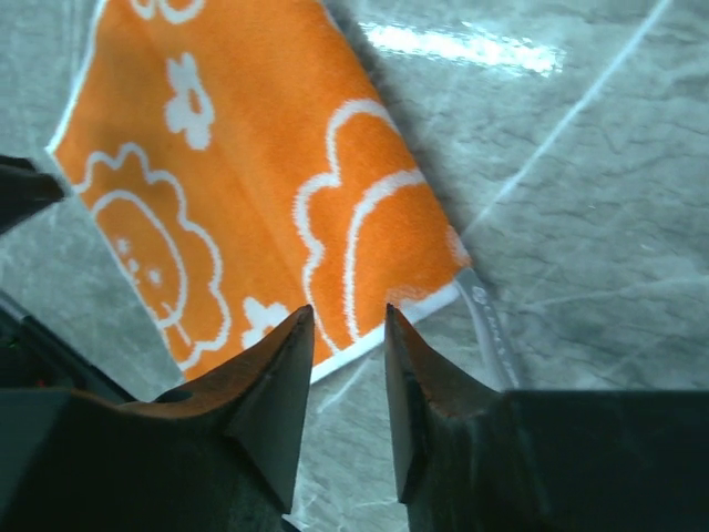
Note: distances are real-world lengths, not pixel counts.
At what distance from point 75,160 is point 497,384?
12.39 inches

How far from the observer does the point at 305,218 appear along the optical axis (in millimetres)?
196

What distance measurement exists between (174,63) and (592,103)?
204mm

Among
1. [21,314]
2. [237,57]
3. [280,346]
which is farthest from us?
[21,314]

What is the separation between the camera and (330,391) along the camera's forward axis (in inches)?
9.57

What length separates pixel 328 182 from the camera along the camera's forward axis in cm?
18.4

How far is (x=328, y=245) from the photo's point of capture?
7.54 inches

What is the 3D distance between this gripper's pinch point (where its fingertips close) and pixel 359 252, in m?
0.039

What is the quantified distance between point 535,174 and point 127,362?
0.349 m

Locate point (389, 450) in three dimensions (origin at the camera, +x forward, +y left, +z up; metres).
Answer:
(0.231, -0.014, -0.099)

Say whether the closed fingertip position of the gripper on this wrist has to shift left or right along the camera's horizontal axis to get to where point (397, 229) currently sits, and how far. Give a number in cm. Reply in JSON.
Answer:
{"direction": "right", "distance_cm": 1.9}

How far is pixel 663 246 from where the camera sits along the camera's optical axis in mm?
144

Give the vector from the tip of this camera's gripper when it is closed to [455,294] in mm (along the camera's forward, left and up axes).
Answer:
(18, -41, 7)

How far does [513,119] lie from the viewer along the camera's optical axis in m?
0.159

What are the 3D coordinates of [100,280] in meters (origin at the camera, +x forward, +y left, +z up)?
(0.351, 0.213, -0.014)

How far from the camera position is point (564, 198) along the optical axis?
156 millimetres

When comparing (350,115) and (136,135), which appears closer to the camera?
(350,115)

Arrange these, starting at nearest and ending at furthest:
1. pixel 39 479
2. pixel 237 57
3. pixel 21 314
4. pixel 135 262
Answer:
pixel 39 479 → pixel 237 57 → pixel 135 262 → pixel 21 314

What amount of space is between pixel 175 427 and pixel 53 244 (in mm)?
423

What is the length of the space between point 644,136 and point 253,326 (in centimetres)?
20.5

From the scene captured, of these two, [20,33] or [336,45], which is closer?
[336,45]

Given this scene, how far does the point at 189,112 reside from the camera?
0.770ft

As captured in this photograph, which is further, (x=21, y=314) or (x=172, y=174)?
(x=21, y=314)

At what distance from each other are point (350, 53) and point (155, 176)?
15.4 cm

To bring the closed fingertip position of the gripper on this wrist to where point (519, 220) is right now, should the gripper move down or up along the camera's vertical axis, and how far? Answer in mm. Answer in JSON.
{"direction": "up", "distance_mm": 35}

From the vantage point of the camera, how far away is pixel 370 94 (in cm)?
17.2

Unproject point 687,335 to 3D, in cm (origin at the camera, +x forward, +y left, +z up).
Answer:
(14.7, -11.0, -2.4)
